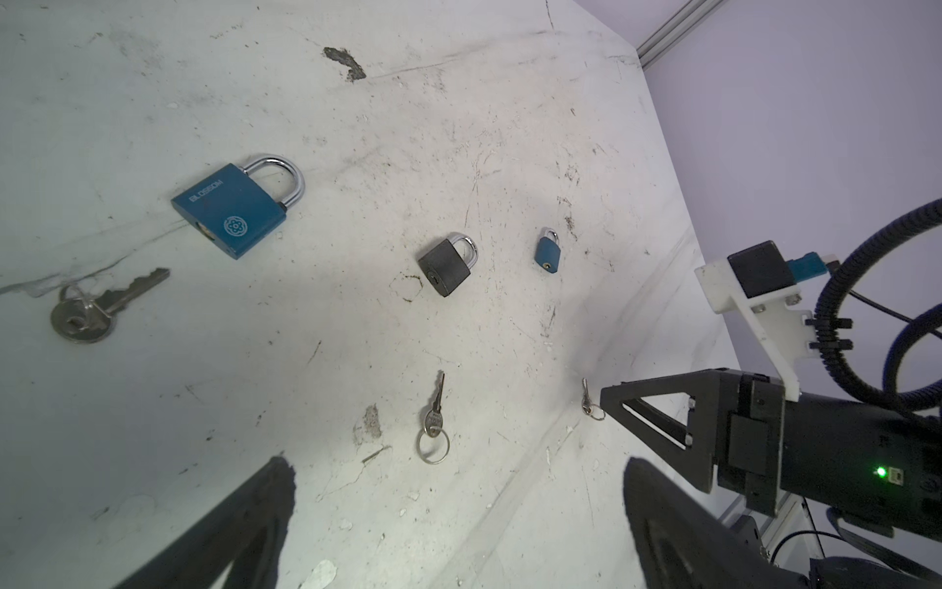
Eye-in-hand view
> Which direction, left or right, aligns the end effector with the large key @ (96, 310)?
Left.
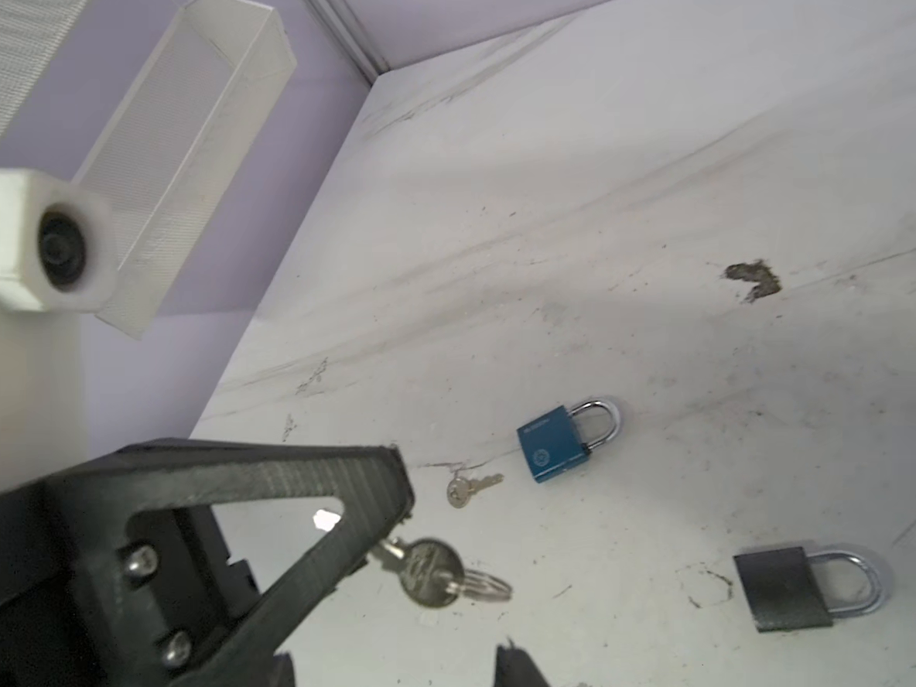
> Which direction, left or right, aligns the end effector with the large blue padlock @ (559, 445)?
Right.
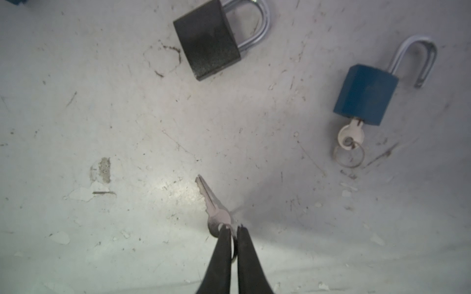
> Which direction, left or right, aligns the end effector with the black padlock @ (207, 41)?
Left.
